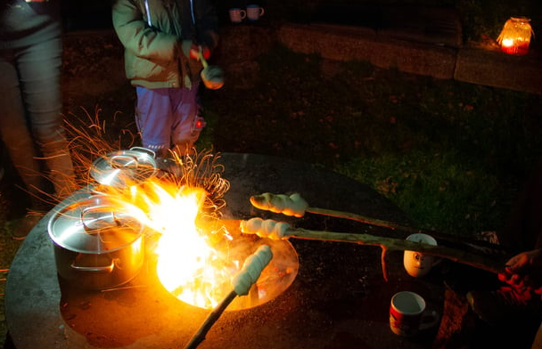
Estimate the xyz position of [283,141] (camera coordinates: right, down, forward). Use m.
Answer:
(0.17, -0.43, 5.61)

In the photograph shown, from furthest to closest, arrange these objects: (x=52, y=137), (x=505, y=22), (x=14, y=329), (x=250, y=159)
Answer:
(x=505, y=22), (x=52, y=137), (x=250, y=159), (x=14, y=329)

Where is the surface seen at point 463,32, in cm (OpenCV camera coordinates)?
(275, -203, 619)

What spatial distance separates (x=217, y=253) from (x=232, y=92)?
442cm

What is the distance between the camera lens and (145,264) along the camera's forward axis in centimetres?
236

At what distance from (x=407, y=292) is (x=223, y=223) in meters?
1.12

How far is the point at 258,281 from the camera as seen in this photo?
91.5 inches

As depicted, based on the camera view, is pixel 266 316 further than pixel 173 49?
No

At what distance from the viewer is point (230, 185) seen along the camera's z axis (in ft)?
9.78

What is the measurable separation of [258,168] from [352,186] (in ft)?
2.22

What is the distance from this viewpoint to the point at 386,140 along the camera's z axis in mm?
5496

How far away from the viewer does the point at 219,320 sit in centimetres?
210

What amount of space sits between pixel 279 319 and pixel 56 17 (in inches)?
120

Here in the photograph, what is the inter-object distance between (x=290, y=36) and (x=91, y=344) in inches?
222

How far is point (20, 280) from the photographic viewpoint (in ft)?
7.34

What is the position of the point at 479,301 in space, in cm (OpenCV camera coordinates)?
(149, 91, 315)

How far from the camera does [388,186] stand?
4.86 metres

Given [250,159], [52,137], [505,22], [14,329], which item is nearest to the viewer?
[14,329]

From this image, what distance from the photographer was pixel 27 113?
3728 millimetres

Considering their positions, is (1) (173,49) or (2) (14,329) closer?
(2) (14,329)

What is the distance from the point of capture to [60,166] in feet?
13.2

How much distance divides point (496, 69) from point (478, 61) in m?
0.24

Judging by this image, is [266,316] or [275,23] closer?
[266,316]
